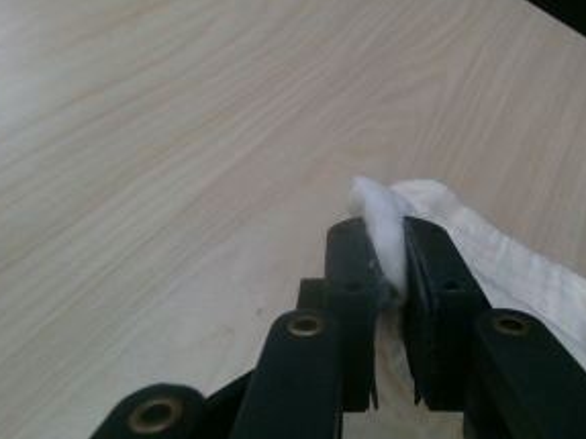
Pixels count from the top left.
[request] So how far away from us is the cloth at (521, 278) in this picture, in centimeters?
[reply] Approximately 21.1 centimeters.
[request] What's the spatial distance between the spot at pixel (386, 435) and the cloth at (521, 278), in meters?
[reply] They're about 0.103 meters apart.
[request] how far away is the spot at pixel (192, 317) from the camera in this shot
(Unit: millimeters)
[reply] Depth: 185 millimeters.
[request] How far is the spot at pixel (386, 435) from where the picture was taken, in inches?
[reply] Roughly 6.8 inches from the viewpoint.
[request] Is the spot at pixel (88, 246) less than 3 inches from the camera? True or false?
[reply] False.
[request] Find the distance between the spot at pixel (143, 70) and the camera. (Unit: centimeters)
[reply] That's 25.4 centimeters.
